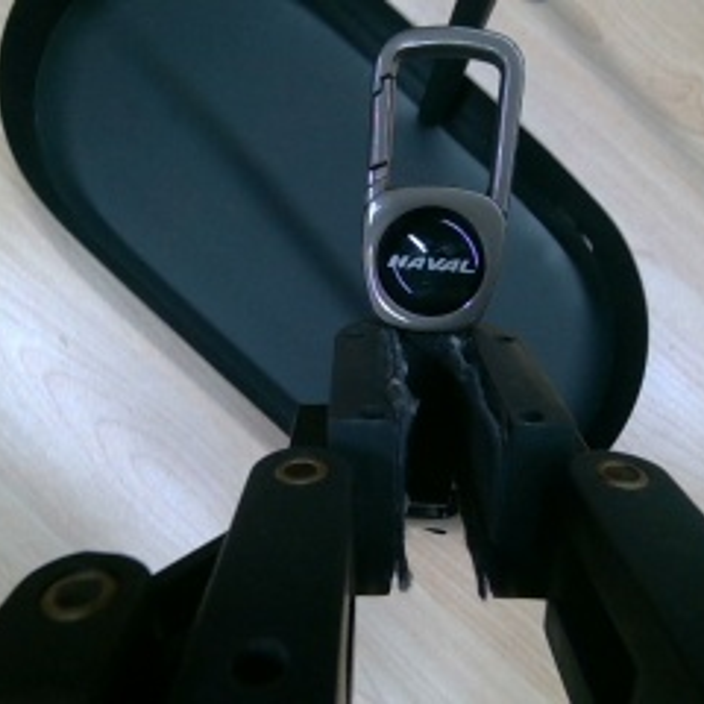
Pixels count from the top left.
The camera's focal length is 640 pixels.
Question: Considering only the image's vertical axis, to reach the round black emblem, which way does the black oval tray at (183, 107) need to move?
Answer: down

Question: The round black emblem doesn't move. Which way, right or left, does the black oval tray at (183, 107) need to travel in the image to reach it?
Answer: right

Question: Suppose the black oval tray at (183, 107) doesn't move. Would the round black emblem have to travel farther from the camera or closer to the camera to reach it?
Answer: farther

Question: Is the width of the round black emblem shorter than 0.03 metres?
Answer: yes

